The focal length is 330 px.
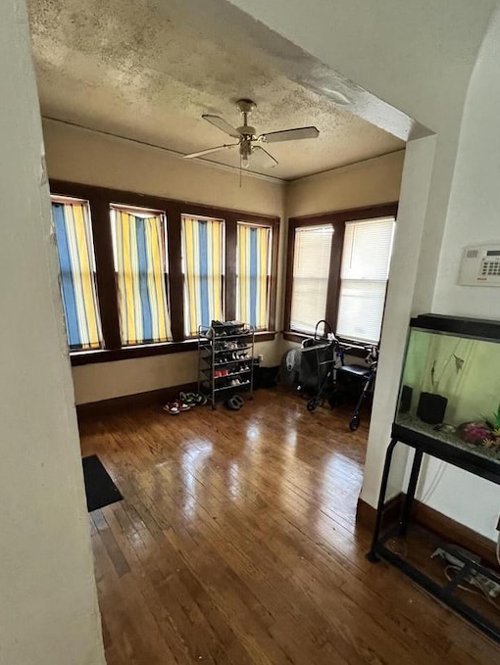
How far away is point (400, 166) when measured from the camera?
11.2 ft

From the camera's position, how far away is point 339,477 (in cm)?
247

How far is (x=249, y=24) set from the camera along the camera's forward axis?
965 mm

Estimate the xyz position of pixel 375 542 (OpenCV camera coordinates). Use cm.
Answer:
(69, 115, 170)

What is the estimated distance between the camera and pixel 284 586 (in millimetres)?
1540

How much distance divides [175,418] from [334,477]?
5.89ft

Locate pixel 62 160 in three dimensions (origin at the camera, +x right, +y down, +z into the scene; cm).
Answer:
(-165, -149, 311)

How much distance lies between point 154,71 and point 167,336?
240 cm

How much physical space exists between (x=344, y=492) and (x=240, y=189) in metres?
3.57

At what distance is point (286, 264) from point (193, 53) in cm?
299

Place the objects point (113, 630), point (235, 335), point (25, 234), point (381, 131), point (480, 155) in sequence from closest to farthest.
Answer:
point (25, 234) → point (113, 630) → point (480, 155) → point (381, 131) → point (235, 335)

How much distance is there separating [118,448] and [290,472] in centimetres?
152

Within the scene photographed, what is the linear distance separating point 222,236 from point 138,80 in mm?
1932

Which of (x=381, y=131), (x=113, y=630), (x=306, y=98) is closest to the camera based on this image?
(x=113, y=630)

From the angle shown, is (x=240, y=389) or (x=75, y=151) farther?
(x=240, y=389)

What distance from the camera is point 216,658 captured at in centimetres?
121

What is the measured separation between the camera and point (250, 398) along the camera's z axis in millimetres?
4119

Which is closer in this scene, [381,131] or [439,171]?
[439,171]

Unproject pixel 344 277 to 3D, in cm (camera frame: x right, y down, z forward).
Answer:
(115, -64, 409)

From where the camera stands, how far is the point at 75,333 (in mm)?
3376

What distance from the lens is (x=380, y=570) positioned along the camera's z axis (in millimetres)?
1645

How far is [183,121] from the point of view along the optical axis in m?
2.97

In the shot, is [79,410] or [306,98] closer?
[306,98]
